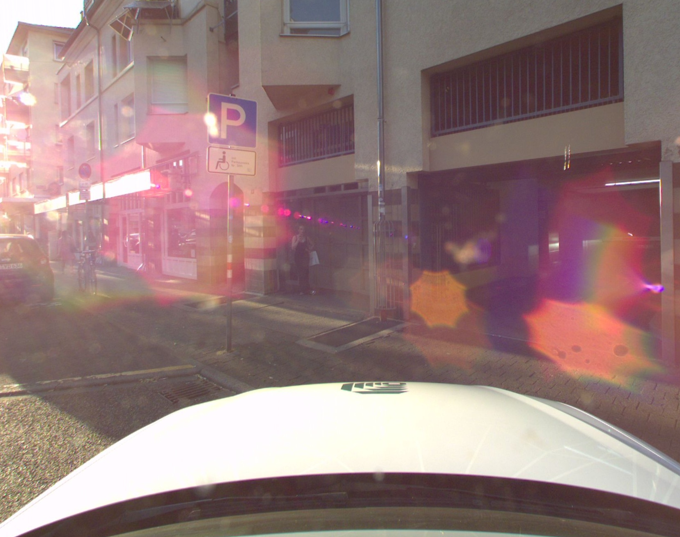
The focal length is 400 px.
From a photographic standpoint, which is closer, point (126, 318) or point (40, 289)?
point (126, 318)

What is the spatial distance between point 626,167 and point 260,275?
24.1 feet

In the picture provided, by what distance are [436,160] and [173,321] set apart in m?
5.13

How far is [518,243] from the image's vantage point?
31.4 feet

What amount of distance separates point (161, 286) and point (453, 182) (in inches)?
322

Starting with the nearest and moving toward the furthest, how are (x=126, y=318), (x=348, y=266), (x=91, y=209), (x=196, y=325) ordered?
1. (x=196, y=325)
2. (x=126, y=318)
3. (x=348, y=266)
4. (x=91, y=209)

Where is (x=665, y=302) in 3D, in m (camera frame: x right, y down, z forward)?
(3.32, 0.34, 3.85)

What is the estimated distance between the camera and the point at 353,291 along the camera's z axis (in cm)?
902

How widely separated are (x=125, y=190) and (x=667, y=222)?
11968 mm

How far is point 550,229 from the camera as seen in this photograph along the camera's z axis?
36.0 ft

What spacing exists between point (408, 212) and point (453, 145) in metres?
1.23

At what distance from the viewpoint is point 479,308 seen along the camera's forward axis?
22.0 ft

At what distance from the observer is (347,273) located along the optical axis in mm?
9323

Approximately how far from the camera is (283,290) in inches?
378

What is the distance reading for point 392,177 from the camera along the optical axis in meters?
6.29

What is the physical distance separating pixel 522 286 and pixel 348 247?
403 cm

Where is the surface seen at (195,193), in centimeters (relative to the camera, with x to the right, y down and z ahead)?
(-396, -209, 1125)

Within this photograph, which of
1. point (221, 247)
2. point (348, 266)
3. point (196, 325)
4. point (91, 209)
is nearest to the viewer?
point (196, 325)

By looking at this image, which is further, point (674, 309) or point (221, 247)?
point (221, 247)

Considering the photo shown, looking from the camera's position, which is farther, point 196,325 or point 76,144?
point 76,144

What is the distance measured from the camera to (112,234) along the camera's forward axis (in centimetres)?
1739

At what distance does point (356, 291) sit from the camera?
30.2ft

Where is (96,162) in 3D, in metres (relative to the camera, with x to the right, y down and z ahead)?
(-10.60, -4.66, 17.96)
